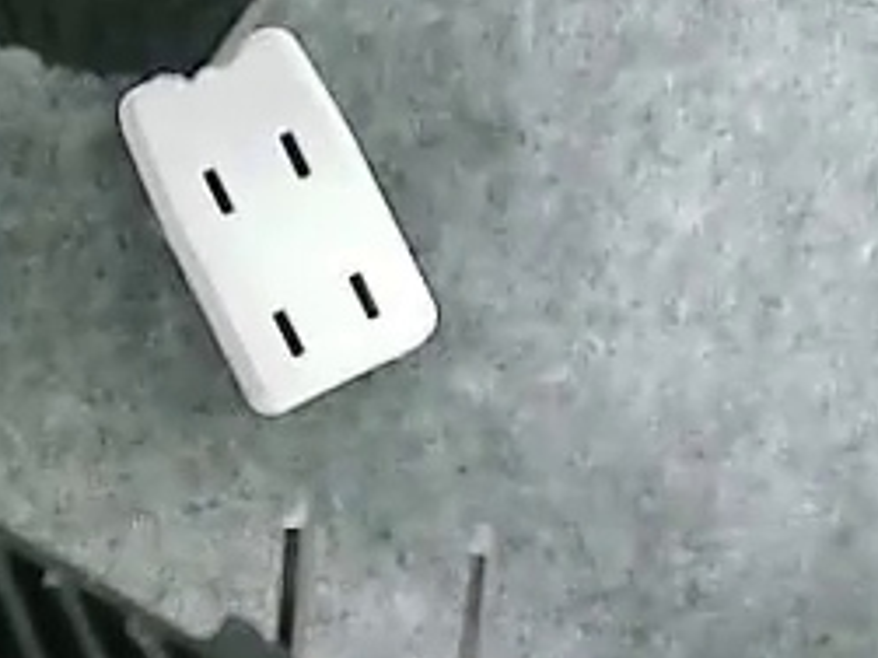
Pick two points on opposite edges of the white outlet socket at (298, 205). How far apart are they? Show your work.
Real size ≈ 3.1 cm
Endpoints: (181, 265), (368, 171)
Apparent size = √((368 - 181)² + (265 - 171)²) = 209 px
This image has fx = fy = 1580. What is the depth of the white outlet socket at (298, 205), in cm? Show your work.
Distance from the camera = focal length × real size / apparent size = 1580 × 3.1 / 209 = 23.4 cm
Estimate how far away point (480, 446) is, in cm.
26.4
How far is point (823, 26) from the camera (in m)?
0.267
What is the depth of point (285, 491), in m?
0.258
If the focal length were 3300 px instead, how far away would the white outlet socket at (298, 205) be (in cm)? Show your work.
Distance from the camera = focal length × real size / apparent size = 3300 × 3.1 / 209 = 48.9 cm
